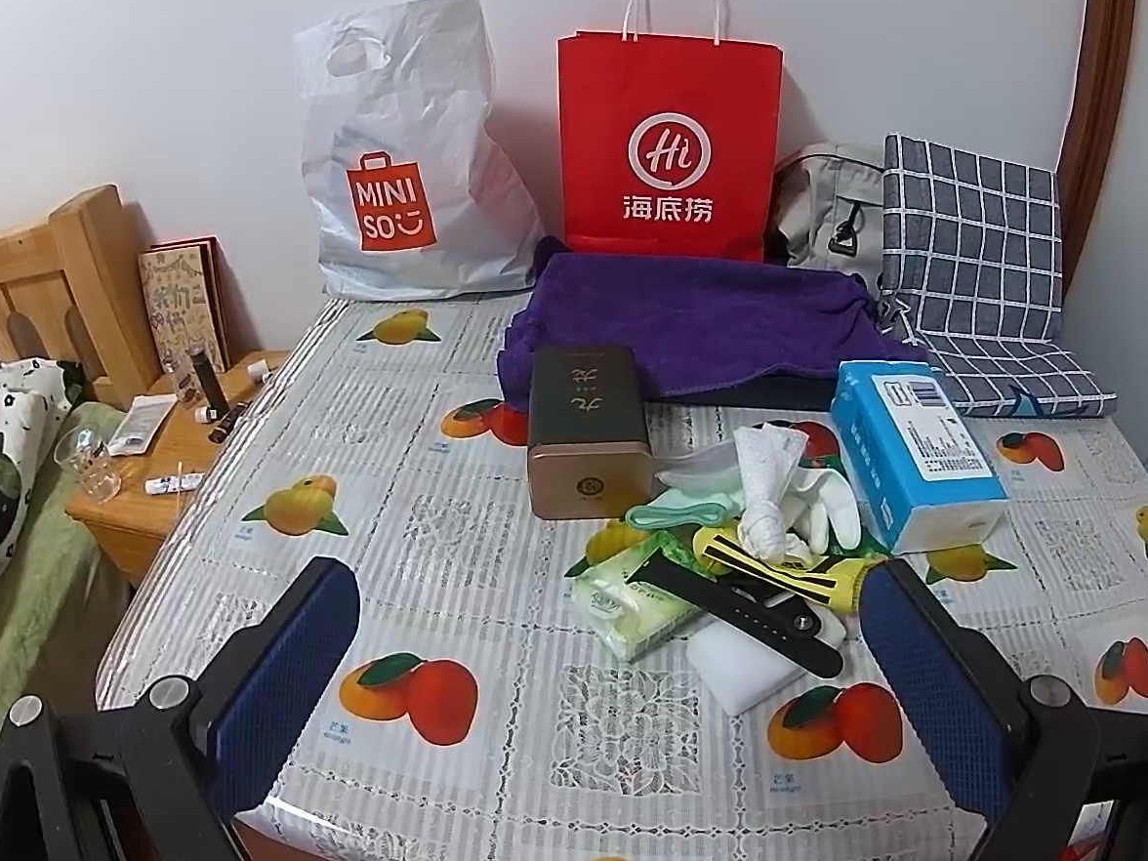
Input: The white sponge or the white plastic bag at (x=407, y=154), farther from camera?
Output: the white plastic bag
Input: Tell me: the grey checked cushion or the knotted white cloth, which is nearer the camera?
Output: the knotted white cloth
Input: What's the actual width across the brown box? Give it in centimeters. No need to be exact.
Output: about 8 centimeters
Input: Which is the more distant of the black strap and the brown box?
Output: the brown box
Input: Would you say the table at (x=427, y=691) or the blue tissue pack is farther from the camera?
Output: the blue tissue pack
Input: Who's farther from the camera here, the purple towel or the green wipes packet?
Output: the purple towel
